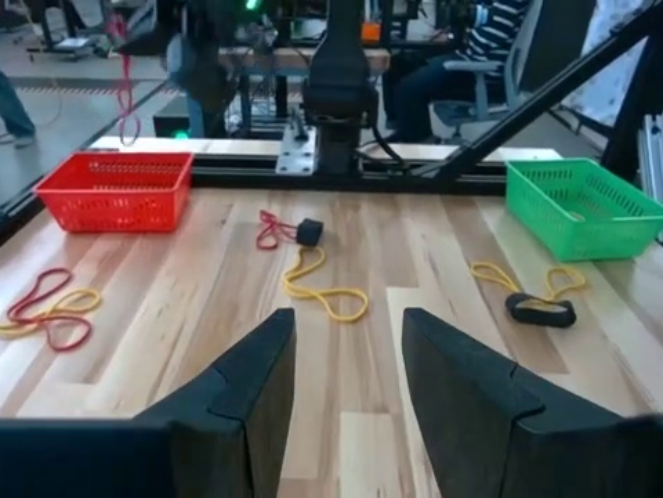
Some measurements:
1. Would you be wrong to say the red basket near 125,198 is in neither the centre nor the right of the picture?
No
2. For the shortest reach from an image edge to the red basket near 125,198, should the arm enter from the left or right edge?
Left
